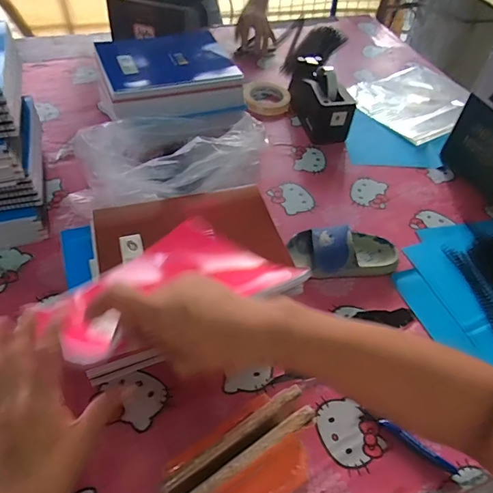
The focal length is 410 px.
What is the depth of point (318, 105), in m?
0.847
